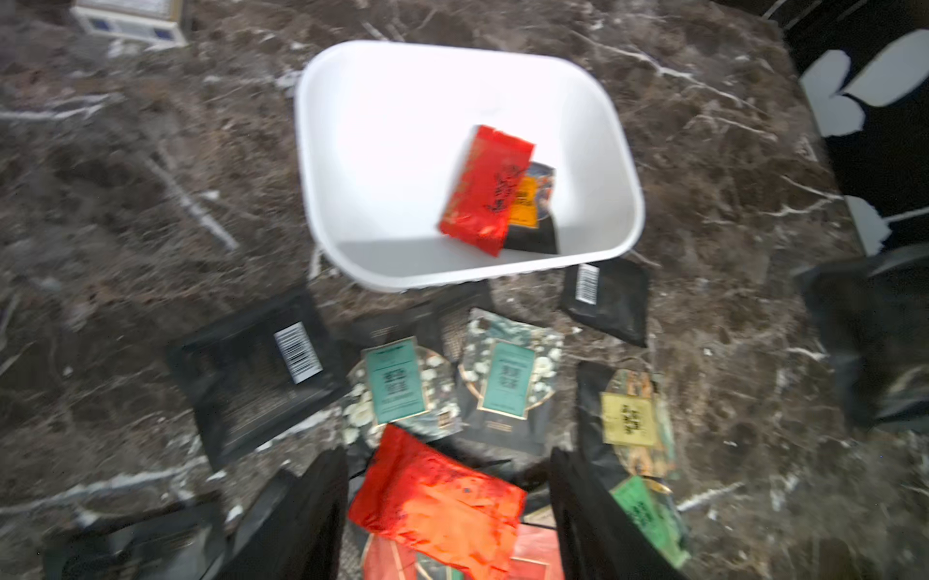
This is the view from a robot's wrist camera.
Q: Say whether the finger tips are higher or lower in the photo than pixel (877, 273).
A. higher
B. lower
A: B.
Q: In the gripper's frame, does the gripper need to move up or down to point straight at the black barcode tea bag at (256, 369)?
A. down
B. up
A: A.
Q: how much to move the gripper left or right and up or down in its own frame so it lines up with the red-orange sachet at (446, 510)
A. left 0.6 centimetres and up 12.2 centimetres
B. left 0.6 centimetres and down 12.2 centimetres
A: B.
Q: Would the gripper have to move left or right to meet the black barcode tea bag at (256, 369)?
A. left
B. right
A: A.
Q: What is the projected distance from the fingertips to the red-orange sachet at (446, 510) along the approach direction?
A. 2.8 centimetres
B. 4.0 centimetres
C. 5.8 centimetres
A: C.
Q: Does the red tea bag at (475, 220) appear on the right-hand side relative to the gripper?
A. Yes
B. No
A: A.
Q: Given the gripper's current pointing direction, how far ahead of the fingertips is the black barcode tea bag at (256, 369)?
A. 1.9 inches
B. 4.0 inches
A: B.
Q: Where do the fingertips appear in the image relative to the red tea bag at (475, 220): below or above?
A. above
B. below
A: B.
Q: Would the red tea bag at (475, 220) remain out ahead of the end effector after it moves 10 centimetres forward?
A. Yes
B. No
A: A.
